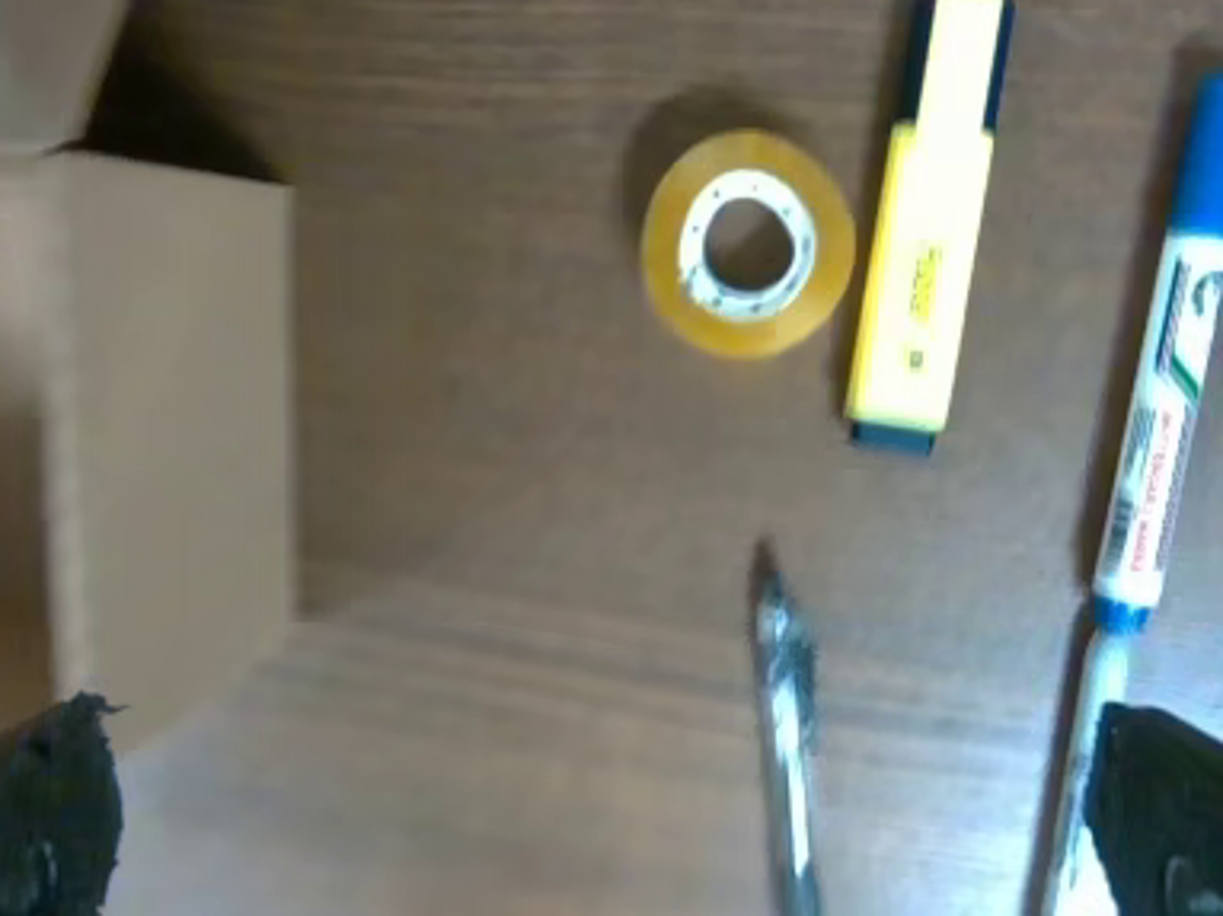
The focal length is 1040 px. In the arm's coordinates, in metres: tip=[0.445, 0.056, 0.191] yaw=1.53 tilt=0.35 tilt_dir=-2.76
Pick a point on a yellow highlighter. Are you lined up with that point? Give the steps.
Yellow highlighter: at (937, 157)
Going straight down, the gripper lands at: (723, 425)
Error right in the image ≈ 0.053 m
Error up in the image ≈ 0.071 m
Image right, in the arm's axes = (cos(yaw), sin(yaw)) = (cos(1.53), sin(1.53)) = (0.041, 0.999)
Image up, in the arm's axes = (-sin(yaw), cos(yaw)) = (-0.999, 0.041)
Move = error right * image right + error up * image up = 0.053 * (0.041, 0.999) + 0.071 * (-0.999, 0.041) = (-0.069, 0.056) m
Target = tip + move = (0.445, 0.056) + (-0.069, 0.056) = (0.376, 0.112) m
Length of the move = sqrt((-0.069)^2 + 0.056^2) = 0.089 m
Lined up (within 0.02 m)? 0.089 >= 0.02, so no
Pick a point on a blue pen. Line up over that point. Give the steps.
Blue pen: at (1208, 202)
Going straight down, the gripper lands at: (723, 425)
Error right in the image ≈ 0.118 m
Error up in the image ≈ 0.061 m
Image right, in the arm's axes = (cos(yaw), sin(yaw)) = (cos(1.53), sin(1.53)) = (0.041, 0.999)
Image up, in the arm's axes = (-sin(yaw), cos(yaw)) = (-0.999, 0.041)
Move = error right * image right + error up * image up = 0.118 * (0.041, 0.999) + 0.061 * (-0.999, 0.041) = (-0.056, 0.120) m
Target = tip + move = (0.445, 0.056) + (-0.056, 0.120) = (0.389, 0.176) m
Length of the move = sqrt((-0.056)^2 + 0.120^2) = 0.132 m
Lined up before the move (within 0.02 m)? 0.132 >= 0.02, so no
